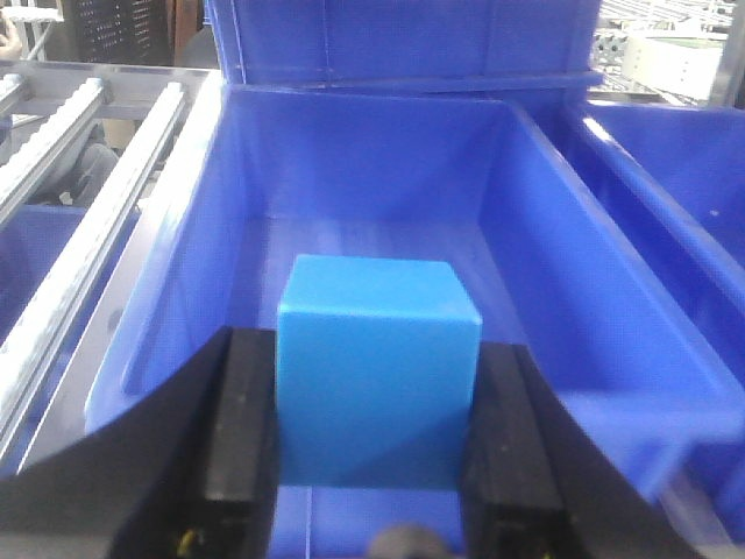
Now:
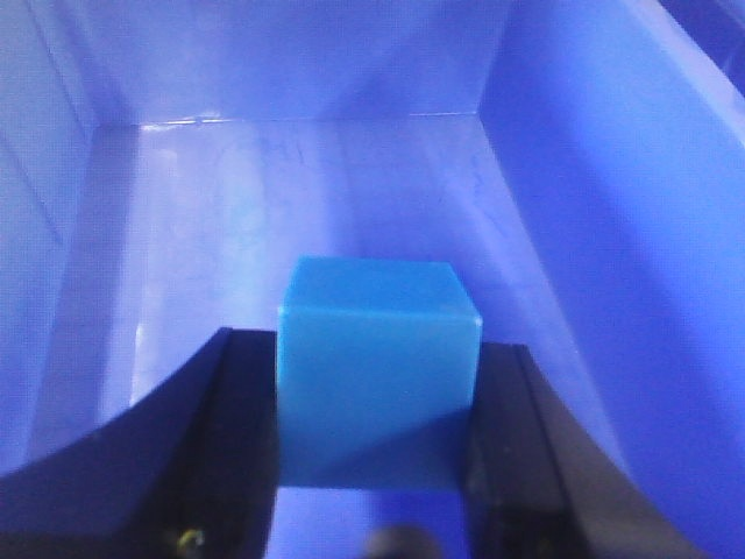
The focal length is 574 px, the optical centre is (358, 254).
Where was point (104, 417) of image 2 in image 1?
hidden
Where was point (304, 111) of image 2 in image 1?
[370, 213]
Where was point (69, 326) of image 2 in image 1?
[233, 313]
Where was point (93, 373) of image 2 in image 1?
hidden
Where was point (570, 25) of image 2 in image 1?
[519, 161]
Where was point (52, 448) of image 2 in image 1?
hidden
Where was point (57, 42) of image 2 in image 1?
[238, 167]
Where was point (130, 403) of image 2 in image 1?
hidden
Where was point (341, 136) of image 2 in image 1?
[392, 229]
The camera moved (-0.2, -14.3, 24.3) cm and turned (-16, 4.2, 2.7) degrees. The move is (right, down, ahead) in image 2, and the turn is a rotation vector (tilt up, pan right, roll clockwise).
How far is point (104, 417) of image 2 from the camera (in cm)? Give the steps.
Same point in image 1: hidden, so can't triangulate
Depth by eye ≈ 31.6 cm
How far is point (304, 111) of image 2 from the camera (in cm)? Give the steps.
Same point in image 1: (370, 213)
Lens distortion: small
With the camera's turn undone = (370, 213) rotated by (16, -4.2, -2.7) degrees = (321, 44)
Disparity in y = 44 - 111 = -67 px
Pixels from centre = 44 - 254 = -210 px
Depth = (focal length · move down - pixels from centre · move ahead) / disparity = (574 · (-14.3) - (-210) · 24.3) / (-67) = (-8208.2 - (-5103)) / (-67) = -3105.2 / (-67) = 46.3 cm
